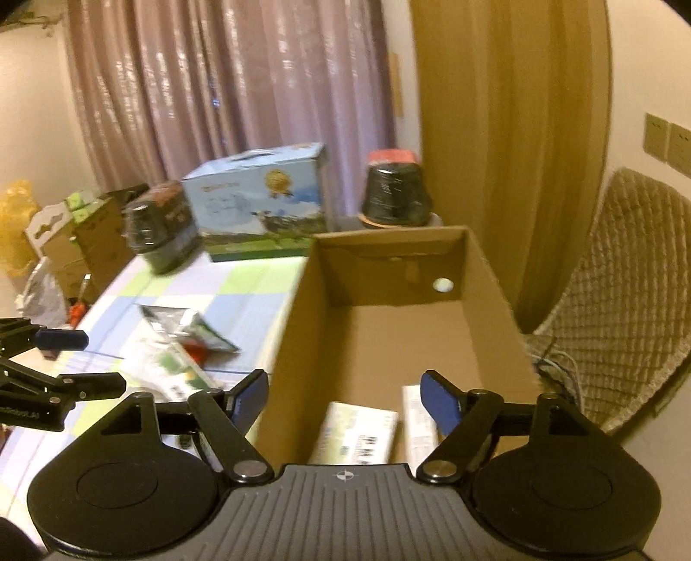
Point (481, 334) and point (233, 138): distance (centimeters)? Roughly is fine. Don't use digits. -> One hundred forty-seven centimetres.
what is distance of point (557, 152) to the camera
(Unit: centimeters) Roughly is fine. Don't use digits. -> Sixty centimetres.
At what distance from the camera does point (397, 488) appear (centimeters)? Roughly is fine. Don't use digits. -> Five centimetres.
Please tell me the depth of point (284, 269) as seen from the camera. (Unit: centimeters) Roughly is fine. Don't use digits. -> Sixty-three centimetres.
